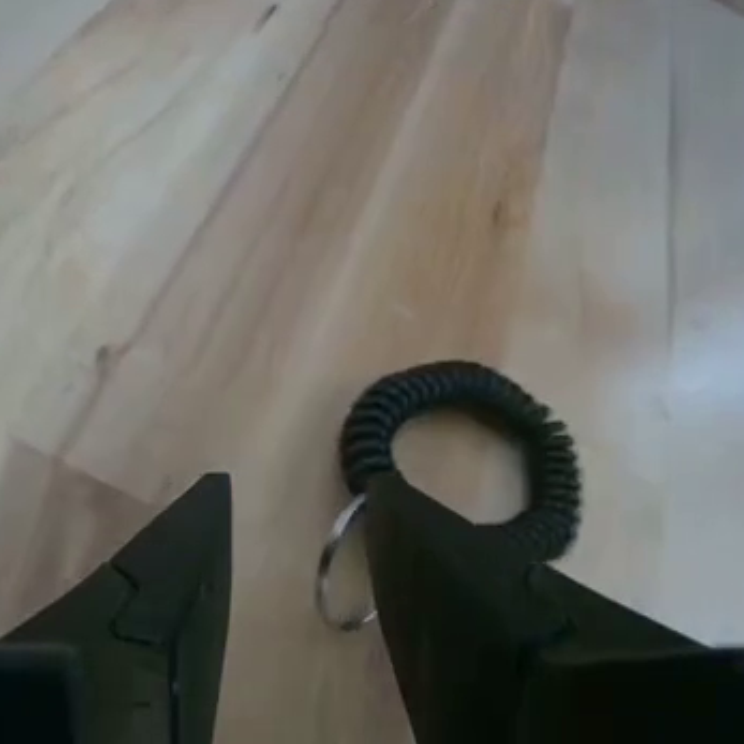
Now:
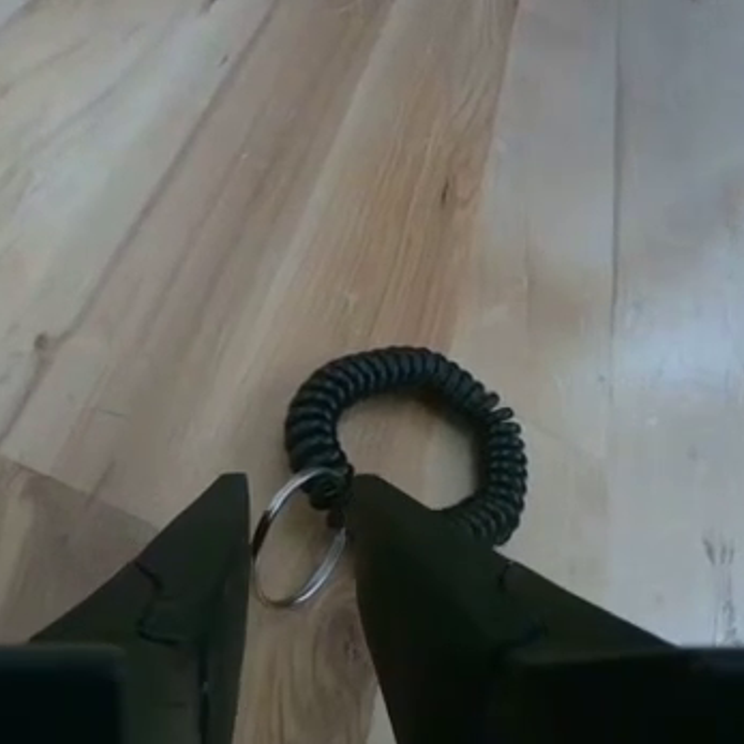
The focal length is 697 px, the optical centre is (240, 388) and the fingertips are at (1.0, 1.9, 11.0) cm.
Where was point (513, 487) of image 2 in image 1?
[568, 501]
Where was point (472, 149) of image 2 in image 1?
[524, 169]
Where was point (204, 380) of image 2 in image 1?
[260, 395]
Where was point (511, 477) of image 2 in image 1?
[566, 490]
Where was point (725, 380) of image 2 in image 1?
out of view
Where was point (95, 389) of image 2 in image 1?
[154, 400]
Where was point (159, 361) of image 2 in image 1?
[216, 374]
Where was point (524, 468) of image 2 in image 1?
[578, 482]
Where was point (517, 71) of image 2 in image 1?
[569, 90]
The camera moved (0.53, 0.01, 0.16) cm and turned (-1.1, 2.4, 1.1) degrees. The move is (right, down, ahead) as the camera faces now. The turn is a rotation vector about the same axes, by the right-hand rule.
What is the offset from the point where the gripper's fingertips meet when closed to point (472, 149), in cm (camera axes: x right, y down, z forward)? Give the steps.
Same point in image 1: (524, 169)
Lens distortion: small
Without the rotation = (524, 169) rotated by (1.1, -2.4, -1.1) degrees = (488, 153)
Shift in x = 488 - 472 = 16 px
Pixels from centre = 488 - 240 = 248 px
Depth = (focal length * move right - pixels from centre * move ahead) / shift = (697 * 0.53 - 248 * 0.16) / 16 = (369.41 - 39.68) / 16 = 329.73 / 16 = 20.6 cm
Right of the camera = (x - centre x) * depth / focal length = (472 - 240) * 20.6 / 697 = 6.9 cm
Down from the camera = (y - centre y) * depth / focal length = (149 - 388) * 20.6 / 697 = -7.1 cm
Offset = (right, down, depth) - fingertips = (6.9, -7.1, 20.6) - (1.0, 1.9, 11.0) = (5.9, -9.0, 9.6) cm
Is that point where the fingertips would close? no
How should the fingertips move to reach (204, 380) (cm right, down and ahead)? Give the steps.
Same point in image 1: (260, 395)
Lens distortion: small
Without the rotation = (260, 395) rotated by (1.1, -2.4, -1.1) degrees = (231, 382)
Shift in x = 231 - 204 = 27 px
Pixels from centre = 231 - 240 = -9 px
Depth = (focal length * move right - pixels from centre * move ahead) / shift = (697 * 0.53 - (-9) * 0.16) / 27 = (369.41 - (-1.44)) / 27 = 370.85 / 27 = 13.7 cm
Right of the camera = (x - centre x) * depth / focal length = (204 - 240) * 13.7 / 697 = -0.7 cm
Down from the camera = (y - centre y) * depth / focal length = (380 - 388) * 13.7 / 697 = -0.2 cm
Offset = (right, down, depth) - fingertips = (-0.7, -0.2, 13.7) - (1.0, 1.9, 11.0) = (-1.7, -2.1, 2.7) cm
Is that point where the fingertips would close? no
